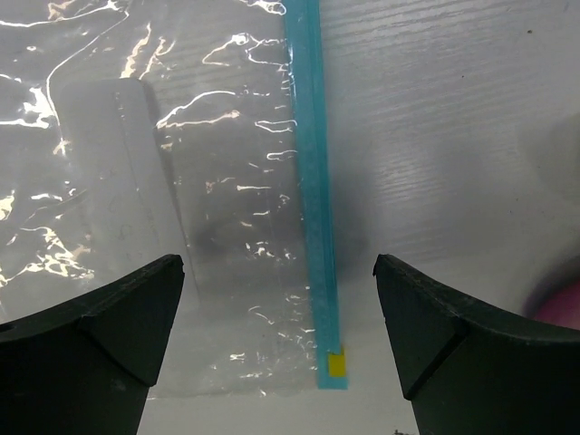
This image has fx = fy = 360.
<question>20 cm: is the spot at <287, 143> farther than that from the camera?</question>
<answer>No.</answer>
